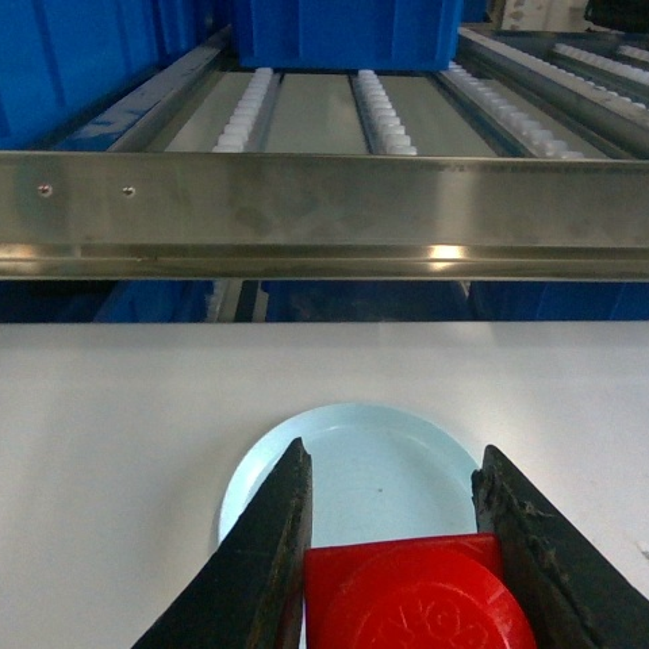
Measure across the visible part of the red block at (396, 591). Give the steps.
Actual size: about 2.8 cm
Endpoints: (304, 591), (510, 591)
Size in pixels = 510 - 304 = 206 px
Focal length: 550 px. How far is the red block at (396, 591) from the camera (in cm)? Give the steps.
Depth = focal length * actual size / size in pixels = 550 * 2.8 / 206 = 7.5 cm
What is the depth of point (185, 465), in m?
0.398
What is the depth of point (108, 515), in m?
0.369
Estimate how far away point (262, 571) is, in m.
0.067
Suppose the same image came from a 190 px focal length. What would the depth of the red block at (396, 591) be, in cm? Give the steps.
Depth = focal length * actual size / size in pixels = 190 * 2.8 / 206 = 2.6 cm
